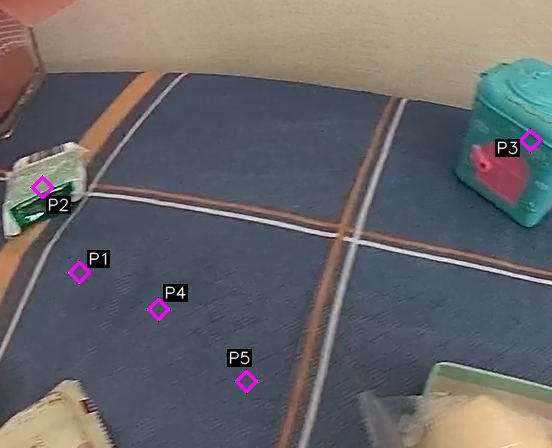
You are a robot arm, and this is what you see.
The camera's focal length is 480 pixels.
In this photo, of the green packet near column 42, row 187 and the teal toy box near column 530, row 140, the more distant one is the green packet.
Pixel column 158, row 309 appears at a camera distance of 27 centimeters.
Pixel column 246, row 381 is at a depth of 24 centimeters.
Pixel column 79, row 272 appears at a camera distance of 29 centimeters.
